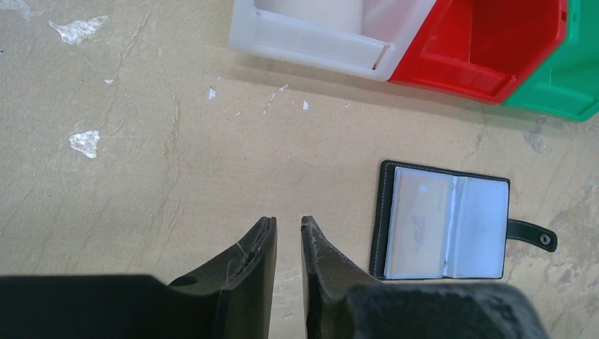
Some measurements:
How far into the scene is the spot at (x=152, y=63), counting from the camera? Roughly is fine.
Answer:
0.20 m
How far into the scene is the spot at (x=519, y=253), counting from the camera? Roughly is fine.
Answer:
0.32 m
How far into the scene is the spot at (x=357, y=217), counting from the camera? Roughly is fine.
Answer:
0.26 m
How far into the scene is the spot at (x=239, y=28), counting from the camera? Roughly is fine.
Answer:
0.18 m
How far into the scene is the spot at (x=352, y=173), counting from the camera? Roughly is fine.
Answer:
0.25 m
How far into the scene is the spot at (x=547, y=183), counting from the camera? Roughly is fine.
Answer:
0.34 m
